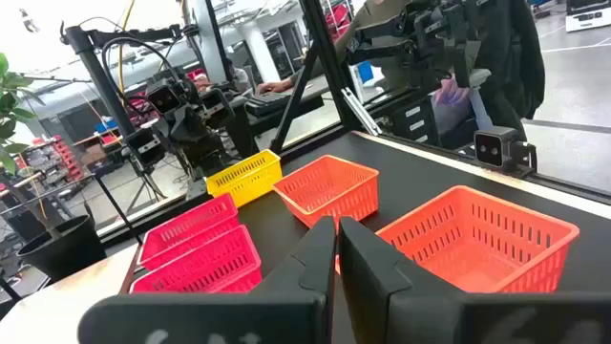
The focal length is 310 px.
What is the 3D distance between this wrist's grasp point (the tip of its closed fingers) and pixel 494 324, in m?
0.075

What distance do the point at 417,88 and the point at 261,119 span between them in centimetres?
61.0

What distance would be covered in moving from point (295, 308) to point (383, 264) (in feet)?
0.130

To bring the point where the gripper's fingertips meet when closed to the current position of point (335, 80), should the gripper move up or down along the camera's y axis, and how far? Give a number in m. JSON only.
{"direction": "up", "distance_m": 0.258}

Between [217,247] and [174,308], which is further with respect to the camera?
[217,247]

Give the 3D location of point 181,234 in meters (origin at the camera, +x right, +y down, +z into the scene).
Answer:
(-0.229, 0.108, 0.559)

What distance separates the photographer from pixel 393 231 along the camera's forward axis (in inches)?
12.58

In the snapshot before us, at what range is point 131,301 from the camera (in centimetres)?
3.5

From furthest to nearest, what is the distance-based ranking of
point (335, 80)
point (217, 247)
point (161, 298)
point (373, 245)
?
point (335, 80), point (217, 247), point (373, 245), point (161, 298)

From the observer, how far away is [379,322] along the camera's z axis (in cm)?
6.3

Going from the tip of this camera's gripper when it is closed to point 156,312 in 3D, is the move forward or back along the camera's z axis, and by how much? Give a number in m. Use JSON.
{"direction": "back", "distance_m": 0.074}

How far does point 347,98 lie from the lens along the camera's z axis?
80.5 centimetres

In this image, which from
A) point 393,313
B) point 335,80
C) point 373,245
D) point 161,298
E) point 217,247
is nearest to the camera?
point 161,298

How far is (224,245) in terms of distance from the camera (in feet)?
1.437

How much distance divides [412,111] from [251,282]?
0.687 meters

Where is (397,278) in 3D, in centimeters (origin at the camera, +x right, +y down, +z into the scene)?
(1.8, 2.1, 6.3)

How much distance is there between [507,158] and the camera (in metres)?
0.437

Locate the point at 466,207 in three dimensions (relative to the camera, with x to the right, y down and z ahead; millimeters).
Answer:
(175, 36, 341)

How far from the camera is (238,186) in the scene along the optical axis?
676 mm

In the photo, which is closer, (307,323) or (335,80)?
(307,323)

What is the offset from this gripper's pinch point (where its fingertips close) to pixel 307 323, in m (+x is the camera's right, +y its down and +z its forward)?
(-0.010, -0.002, -0.074)

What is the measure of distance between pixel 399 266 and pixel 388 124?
32.63 inches

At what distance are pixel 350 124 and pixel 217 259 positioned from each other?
1.816ft

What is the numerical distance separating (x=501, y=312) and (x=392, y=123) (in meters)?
0.862

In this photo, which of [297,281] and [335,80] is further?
[335,80]

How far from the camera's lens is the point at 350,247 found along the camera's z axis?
3.27 inches

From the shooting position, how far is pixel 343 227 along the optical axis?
0.308 ft
